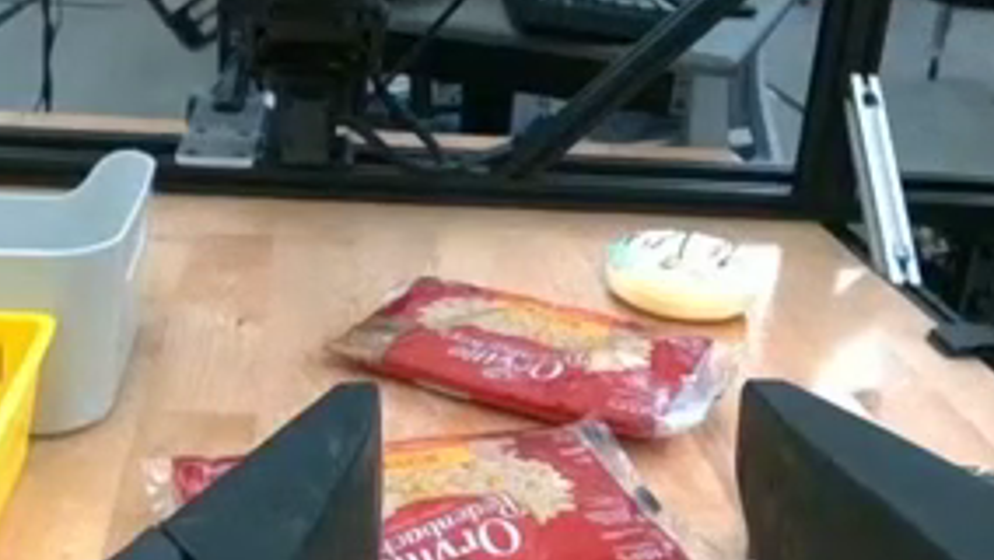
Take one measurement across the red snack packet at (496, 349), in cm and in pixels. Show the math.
Actual span ~ 16.9 cm
Endpoints: (364, 321), (716, 398)
Span in the image = sqrt((716 - 364)**2 + (398 - 321)**2) = 360 px
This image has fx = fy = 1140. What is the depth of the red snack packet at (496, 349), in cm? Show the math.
Depth = focal length * actual span / span in the image = 1140 * 16.9 / 360 = 53.5 cm
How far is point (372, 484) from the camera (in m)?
0.093
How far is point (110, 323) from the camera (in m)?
0.438
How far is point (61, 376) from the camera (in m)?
0.438
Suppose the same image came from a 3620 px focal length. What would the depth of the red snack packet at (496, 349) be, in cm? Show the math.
Depth = focal length * actual span / span in the image = 3620 * 16.9 / 360 = 169.9 cm
